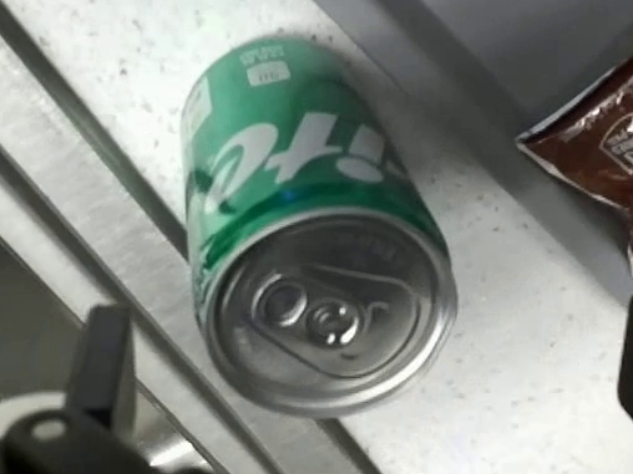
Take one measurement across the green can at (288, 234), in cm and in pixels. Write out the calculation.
Actual span ≈ 5.3 cm
Endpoints: (193, 288), (404, 170)
Apparent span = √((404 - 193)² + (288 - 170)²) = 242 px
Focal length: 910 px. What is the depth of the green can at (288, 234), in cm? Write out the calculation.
Depth = focal length × actual span / apparent span = 910 × 5.3 / 242 = 19.9 cm
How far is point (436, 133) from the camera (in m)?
0.285
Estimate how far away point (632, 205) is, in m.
0.274
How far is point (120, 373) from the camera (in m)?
0.134
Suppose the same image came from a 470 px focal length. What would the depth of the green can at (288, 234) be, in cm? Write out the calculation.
Depth = focal length × actual span / apparent span = 470 × 5.3 / 242 = 10.3 cm
